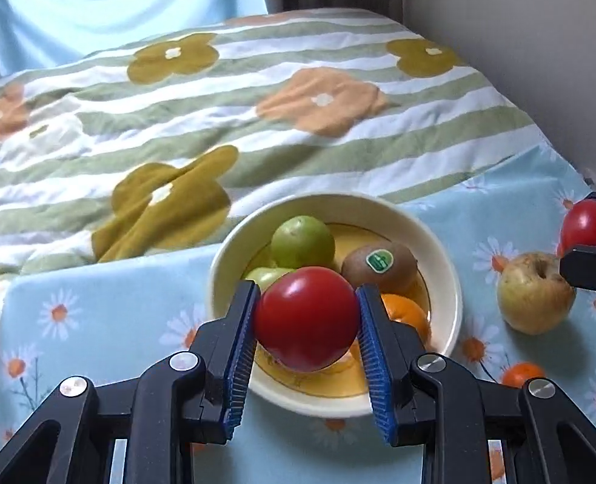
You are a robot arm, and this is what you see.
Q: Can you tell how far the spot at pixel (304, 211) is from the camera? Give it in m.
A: 0.339 meters.
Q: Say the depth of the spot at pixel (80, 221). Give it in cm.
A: 60.4 centimeters.
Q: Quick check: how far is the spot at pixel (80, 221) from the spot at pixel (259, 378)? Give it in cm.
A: 53.0 centimeters.
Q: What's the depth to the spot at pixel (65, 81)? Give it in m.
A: 0.826 meters.
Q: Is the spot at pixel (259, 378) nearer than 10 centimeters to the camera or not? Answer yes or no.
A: No.
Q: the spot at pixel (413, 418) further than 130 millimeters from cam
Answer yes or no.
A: No.
